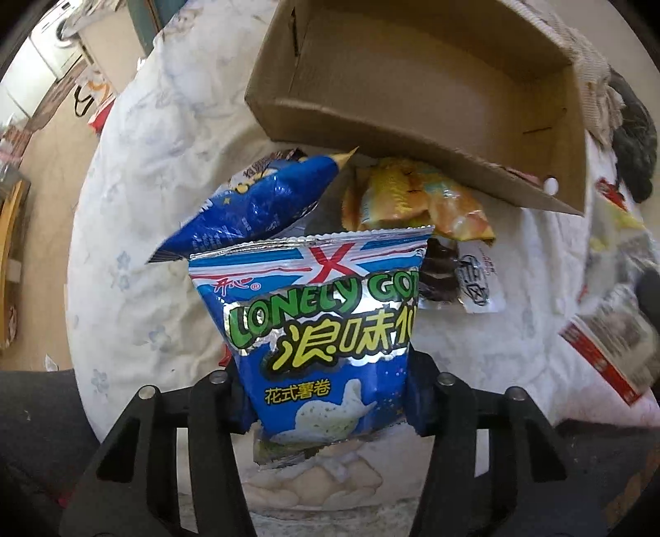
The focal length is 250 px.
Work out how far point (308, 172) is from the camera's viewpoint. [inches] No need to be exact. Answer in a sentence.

Point (308, 172) sits 5 in from the camera.

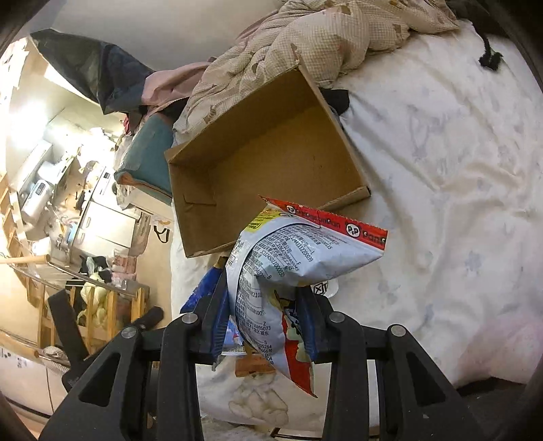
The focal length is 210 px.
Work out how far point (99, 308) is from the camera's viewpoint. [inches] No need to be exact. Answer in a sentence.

Point (99, 308) sits 56 in from the camera.

